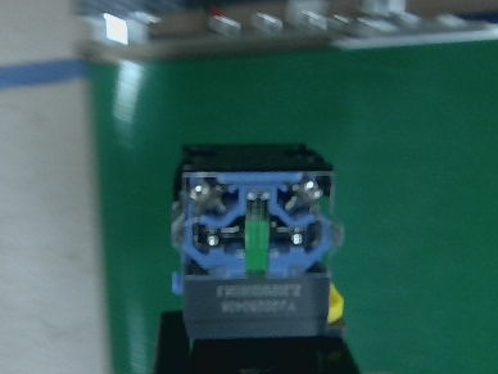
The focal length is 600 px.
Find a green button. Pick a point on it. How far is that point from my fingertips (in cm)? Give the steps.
Where the fingertips would meet: pixel (244, 348), depth ≈ 16.0 cm
Green button: pixel (254, 260), depth ≈ 13.4 cm
Ahead = object depth − fingertip depth = 13.4 − 16.0 = -2.6 cm
Right of the fingertips ≈ 0.0 cm
Down from the fingertips ≈ -2.9 cm
Straight-line distance = √(ahead² + right² + down²) = √((-2.6)² + 0.0² + (-2.9)²) = 3.9 cm
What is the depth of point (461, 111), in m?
0.225
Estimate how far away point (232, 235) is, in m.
0.135
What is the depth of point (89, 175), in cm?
25.9
